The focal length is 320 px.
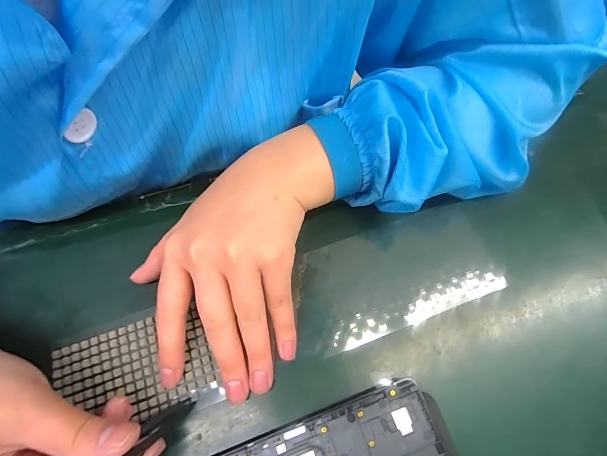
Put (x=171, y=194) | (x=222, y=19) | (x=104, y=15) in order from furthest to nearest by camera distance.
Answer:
(x=171, y=194) → (x=222, y=19) → (x=104, y=15)

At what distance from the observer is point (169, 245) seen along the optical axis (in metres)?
0.182

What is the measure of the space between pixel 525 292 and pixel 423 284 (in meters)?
0.068

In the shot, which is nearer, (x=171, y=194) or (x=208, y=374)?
(x=208, y=374)

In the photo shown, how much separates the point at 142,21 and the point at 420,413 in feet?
0.769

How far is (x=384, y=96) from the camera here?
0.603 feet

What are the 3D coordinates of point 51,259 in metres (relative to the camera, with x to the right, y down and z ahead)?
(-0.186, 0.024, 0.235)

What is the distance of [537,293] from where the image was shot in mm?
214

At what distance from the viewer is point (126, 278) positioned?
226 millimetres

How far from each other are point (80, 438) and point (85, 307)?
0.100m

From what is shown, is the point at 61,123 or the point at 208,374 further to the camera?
the point at 208,374

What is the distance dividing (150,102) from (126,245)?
110mm

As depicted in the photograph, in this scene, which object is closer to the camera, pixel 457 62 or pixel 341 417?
pixel 341 417

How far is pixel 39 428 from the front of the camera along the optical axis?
0.465 feet

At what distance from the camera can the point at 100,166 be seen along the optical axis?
0.640 feet

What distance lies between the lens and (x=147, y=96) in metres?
0.180

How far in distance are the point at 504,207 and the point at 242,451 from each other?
0.237 metres

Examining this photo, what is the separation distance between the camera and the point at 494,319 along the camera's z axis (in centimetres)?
20.8

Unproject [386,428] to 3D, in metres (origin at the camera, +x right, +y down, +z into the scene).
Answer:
(0.045, 0.108, 0.170)

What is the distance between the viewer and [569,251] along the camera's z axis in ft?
0.746

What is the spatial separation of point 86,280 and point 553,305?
12.74 inches

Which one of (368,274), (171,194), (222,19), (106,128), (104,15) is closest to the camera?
(104,15)

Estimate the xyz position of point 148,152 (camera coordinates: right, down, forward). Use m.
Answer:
(-0.097, -0.047, 0.198)
